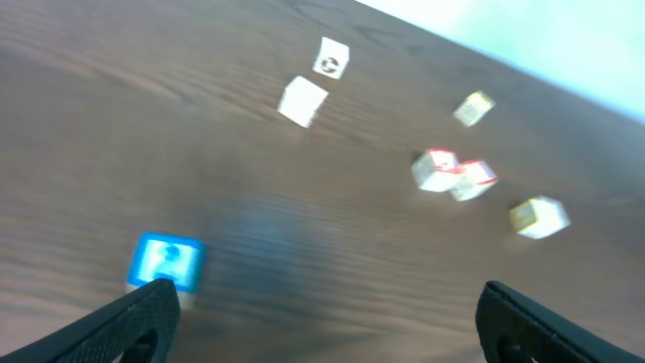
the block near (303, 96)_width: 3.4 centimetres.
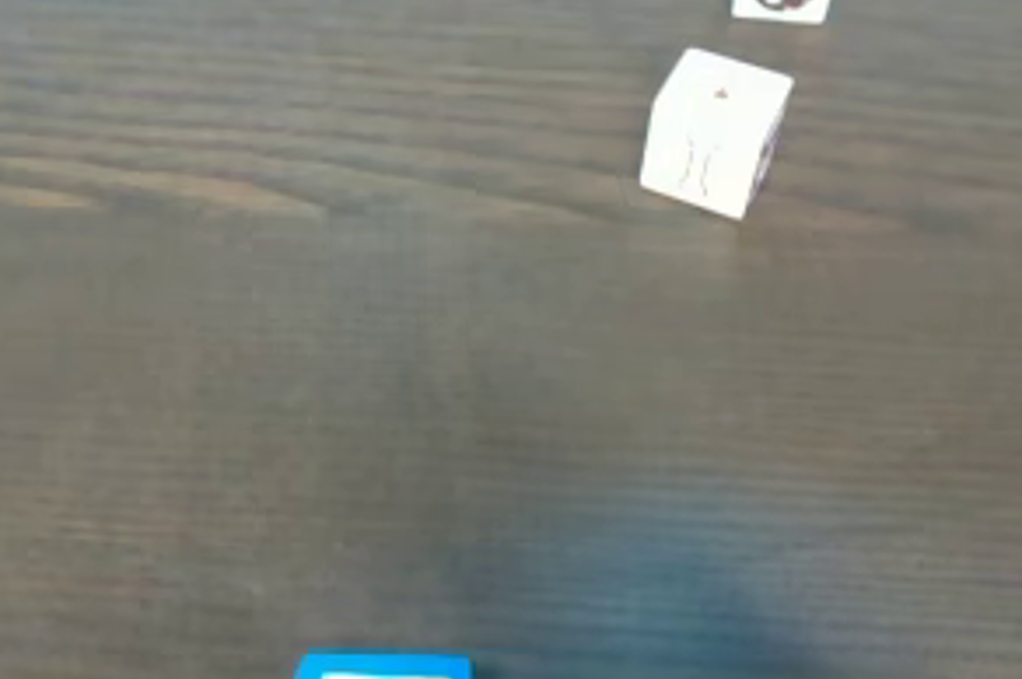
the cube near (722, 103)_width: 3.2 centimetres.
